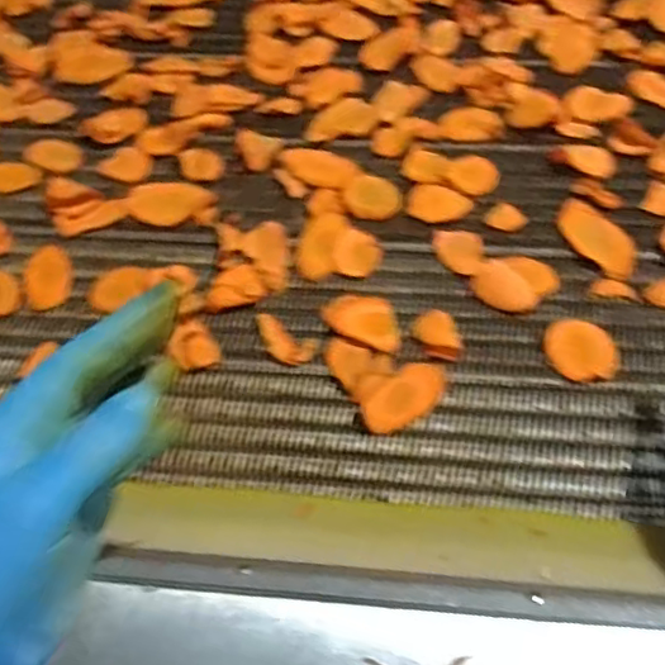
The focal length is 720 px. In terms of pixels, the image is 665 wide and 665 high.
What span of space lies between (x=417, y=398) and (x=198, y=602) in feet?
0.66

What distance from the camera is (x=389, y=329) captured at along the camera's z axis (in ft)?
1.77

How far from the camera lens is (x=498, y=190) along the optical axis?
1.994 feet

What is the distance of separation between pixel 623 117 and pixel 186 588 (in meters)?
0.53

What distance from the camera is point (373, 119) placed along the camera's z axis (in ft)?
2.16

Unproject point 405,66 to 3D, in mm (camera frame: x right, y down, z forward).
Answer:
(70, -253, 697)

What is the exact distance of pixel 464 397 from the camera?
509 mm

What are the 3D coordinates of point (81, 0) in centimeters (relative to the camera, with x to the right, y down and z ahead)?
(-26.9, -35.6, 79.5)

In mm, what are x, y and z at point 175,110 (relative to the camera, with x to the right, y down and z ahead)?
(-146, -206, 683)

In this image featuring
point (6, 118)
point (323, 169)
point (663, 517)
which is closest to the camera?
point (663, 517)

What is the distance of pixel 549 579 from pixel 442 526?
68 mm

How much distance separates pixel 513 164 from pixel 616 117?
0.360 ft

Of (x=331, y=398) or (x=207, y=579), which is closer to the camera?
(x=207, y=579)

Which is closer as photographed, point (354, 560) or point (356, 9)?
point (354, 560)

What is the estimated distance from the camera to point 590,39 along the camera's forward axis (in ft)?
2.33

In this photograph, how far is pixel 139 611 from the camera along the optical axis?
39.5 centimetres

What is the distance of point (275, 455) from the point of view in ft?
1.65

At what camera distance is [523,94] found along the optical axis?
0.66 meters

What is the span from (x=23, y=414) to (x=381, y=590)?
225 millimetres

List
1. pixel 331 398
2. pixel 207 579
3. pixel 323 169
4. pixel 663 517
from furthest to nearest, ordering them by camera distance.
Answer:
pixel 323 169, pixel 331 398, pixel 663 517, pixel 207 579

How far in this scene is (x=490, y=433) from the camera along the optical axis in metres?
0.49

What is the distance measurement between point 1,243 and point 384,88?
365 mm
